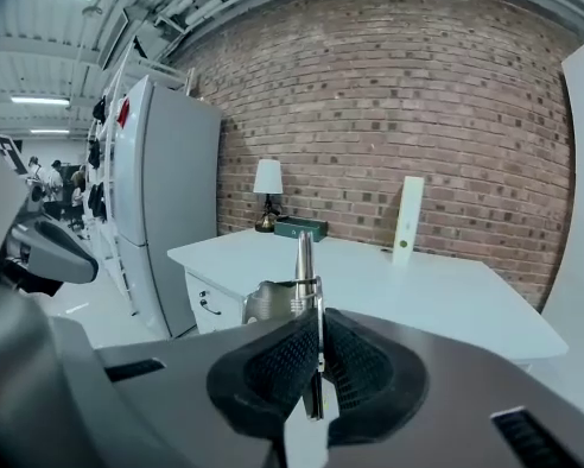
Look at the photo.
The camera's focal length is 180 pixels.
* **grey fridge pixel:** (165, 201)
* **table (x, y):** (414, 289)
